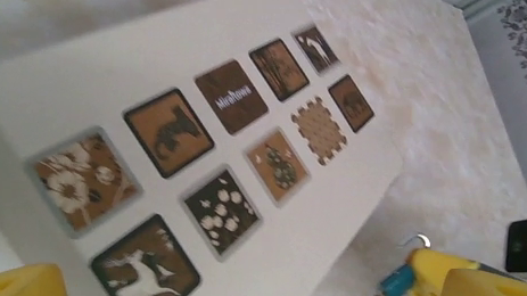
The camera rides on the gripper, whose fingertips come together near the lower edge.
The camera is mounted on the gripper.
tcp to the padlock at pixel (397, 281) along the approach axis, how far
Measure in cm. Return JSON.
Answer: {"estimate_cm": 15.3}
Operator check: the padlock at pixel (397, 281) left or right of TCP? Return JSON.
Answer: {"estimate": "right"}
